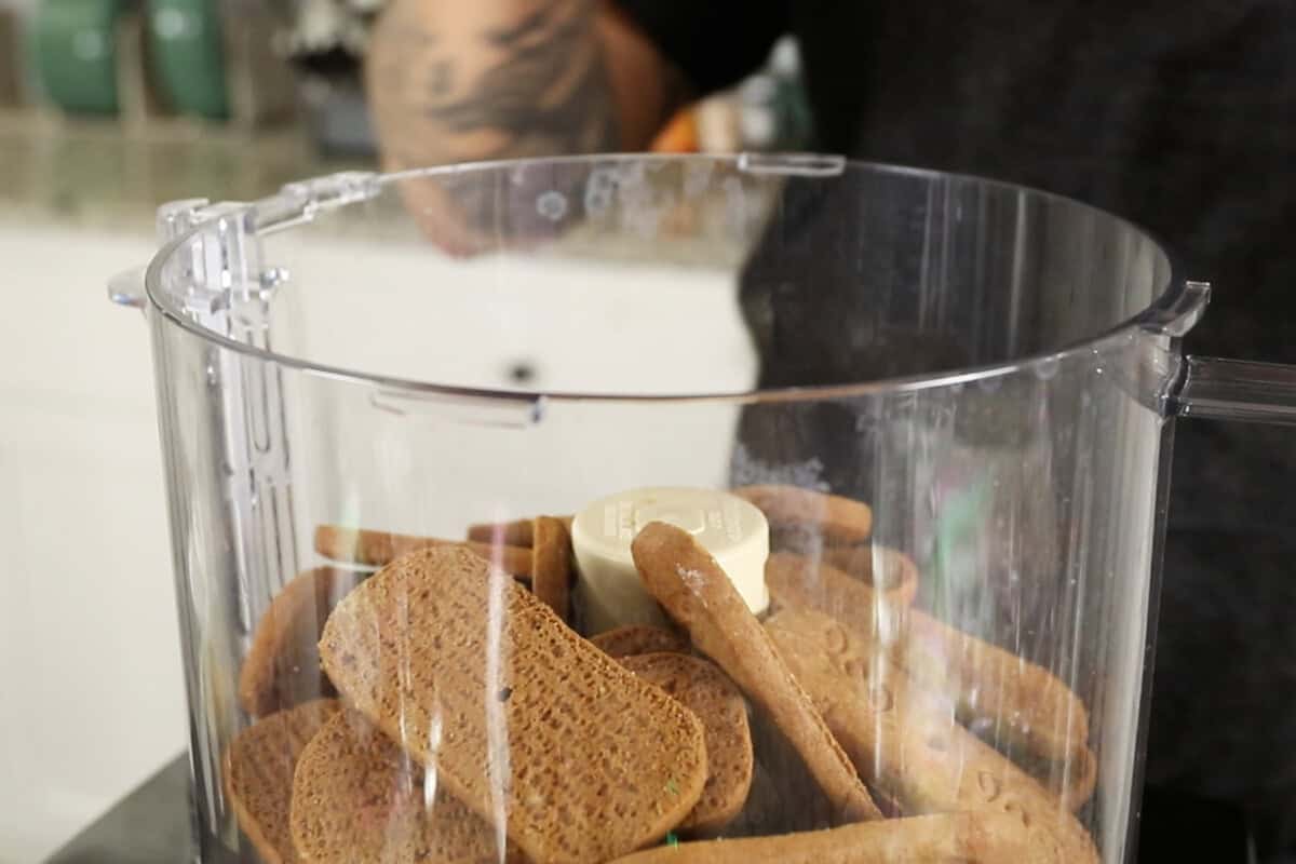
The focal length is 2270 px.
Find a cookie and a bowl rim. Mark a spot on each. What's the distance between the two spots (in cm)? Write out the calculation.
Cookie: pixel (744, 655), depth ≈ 42.8 cm
Bowl rim: pixel (1123, 332), depth ≈ 44.0 cm
Gap in the image plane ≈ 9.6 cm
Depth gap = 44.0 − 42.8 = 1.2 cm
Total distance = √(gap in the image plane² + depth gap²) = √(9.6² + 1.2²) = 9.7 cm
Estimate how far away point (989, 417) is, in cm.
43.3
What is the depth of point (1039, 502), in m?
0.456
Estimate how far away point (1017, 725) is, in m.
0.462
